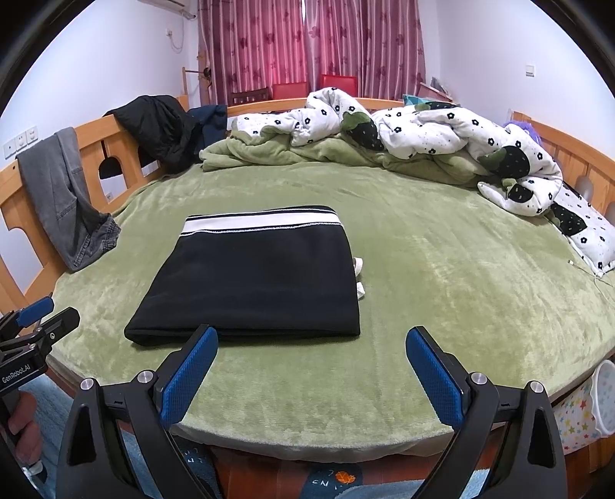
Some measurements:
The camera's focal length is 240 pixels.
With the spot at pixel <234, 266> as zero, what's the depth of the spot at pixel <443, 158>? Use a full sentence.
From the viewpoint, the spot at pixel <443, 158> is farther than the spot at pixel <234, 266> by approximately 32.1 cm.

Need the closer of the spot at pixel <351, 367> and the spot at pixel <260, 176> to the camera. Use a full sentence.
Comparing the spot at pixel <351, 367> and the spot at pixel <260, 176>, the smaller distance from the camera belongs to the spot at pixel <351, 367>.

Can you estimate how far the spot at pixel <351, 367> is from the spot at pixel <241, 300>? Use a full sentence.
The straight-line distance between the spot at pixel <241, 300> and the spot at pixel <351, 367> is 16.1 cm.

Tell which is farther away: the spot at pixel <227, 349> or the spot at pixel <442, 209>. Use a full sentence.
Measured from the camera, the farther of the spot at pixel <227, 349> and the spot at pixel <442, 209> is the spot at pixel <442, 209>.

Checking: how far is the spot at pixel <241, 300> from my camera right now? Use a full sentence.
From the lens, the spot at pixel <241, 300> is about 29.6 cm away.

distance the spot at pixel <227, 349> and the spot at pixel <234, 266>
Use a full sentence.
The straight-line distance between the spot at pixel <227, 349> and the spot at pixel <234, 266> is 12.7 cm.

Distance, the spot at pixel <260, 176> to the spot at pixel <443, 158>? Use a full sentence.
The Euclidean distance from the spot at pixel <260, 176> to the spot at pixel <443, 158> measures 64.4 cm.

